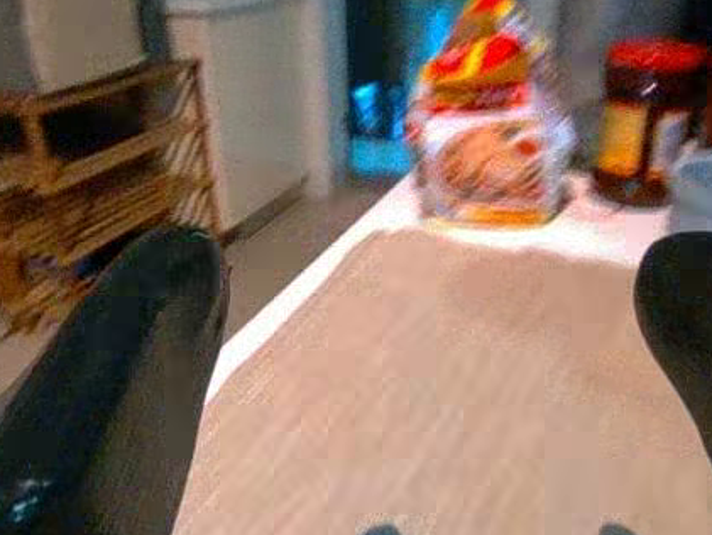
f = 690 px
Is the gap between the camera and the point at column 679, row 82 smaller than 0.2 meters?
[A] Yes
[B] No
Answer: B
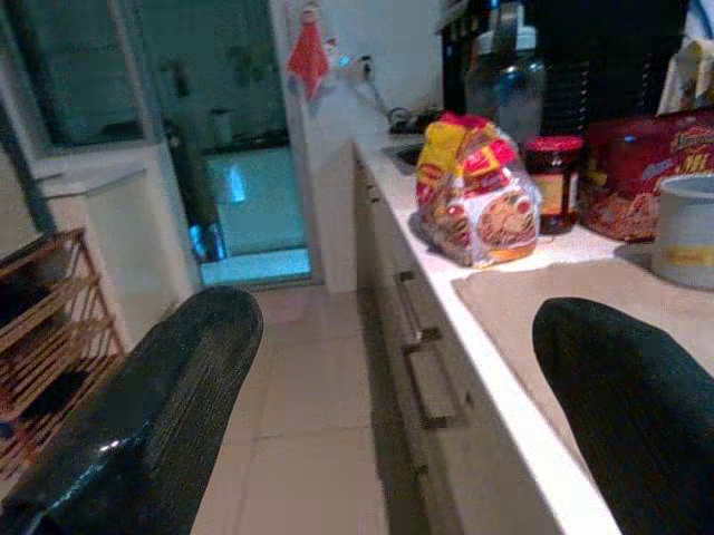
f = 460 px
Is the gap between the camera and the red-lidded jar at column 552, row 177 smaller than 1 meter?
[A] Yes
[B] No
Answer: A
